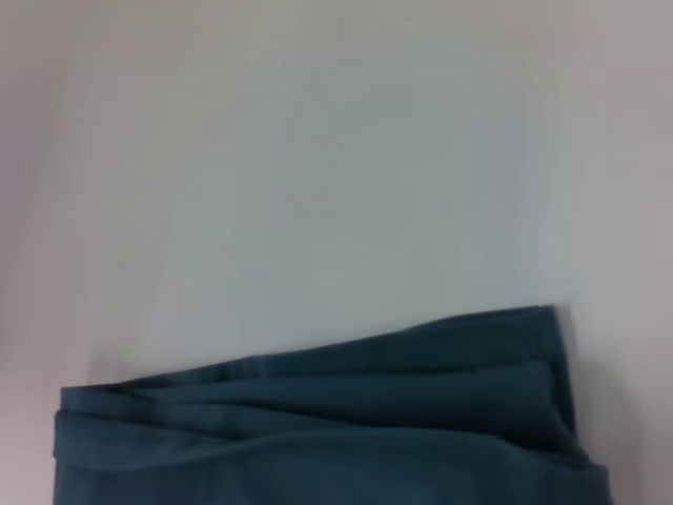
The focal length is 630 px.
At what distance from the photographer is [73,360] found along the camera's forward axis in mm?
398

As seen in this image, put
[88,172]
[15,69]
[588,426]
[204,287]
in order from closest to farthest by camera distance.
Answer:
[588,426]
[204,287]
[88,172]
[15,69]

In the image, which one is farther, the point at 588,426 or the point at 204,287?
the point at 204,287

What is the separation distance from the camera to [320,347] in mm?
305

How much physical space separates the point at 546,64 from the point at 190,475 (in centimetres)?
25.7

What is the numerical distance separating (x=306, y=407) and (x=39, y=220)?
266mm

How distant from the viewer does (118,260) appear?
402 mm

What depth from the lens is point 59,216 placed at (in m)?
0.440

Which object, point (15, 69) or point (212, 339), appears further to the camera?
point (15, 69)

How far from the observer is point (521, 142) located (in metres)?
0.296

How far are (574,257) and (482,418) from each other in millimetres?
78

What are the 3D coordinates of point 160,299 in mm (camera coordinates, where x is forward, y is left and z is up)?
(378, 107, -26)

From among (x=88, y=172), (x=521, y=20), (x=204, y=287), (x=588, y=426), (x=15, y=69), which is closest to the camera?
(x=588, y=426)

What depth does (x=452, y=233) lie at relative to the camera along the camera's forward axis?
301 millimetres

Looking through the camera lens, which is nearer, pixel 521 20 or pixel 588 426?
pixel 588 426

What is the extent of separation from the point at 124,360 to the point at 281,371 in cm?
11.9

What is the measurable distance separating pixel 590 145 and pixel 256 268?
7.07 inches

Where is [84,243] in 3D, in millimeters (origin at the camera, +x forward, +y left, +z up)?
(421, 169, 8)

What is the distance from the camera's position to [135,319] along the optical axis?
383 millimetres

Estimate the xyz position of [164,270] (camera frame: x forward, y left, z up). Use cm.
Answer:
(38.2, 10.6, -0.9)

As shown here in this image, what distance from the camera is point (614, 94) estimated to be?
28.1cm

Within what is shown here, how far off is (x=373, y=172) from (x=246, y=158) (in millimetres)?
86

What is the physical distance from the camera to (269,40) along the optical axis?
390mm
